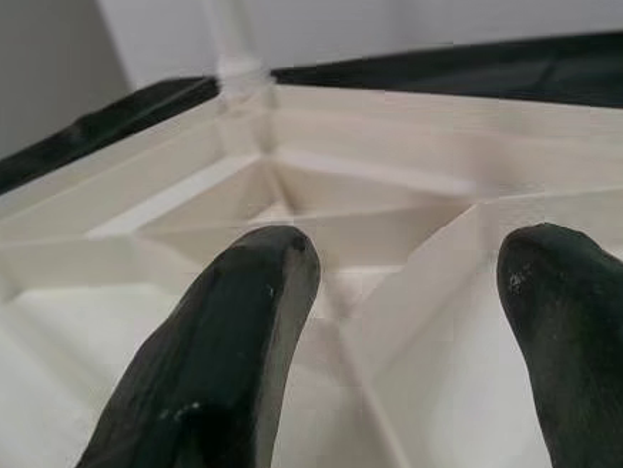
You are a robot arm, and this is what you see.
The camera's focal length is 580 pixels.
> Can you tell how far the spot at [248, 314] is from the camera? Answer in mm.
Roughly 70 mm.
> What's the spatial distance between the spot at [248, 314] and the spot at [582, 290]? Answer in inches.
Roughly 1.7 in.
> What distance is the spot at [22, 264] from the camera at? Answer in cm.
Roughly 25.2 cm.
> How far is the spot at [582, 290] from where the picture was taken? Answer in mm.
Roughly 72 mm.
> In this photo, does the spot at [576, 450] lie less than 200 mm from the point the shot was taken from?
Yes.
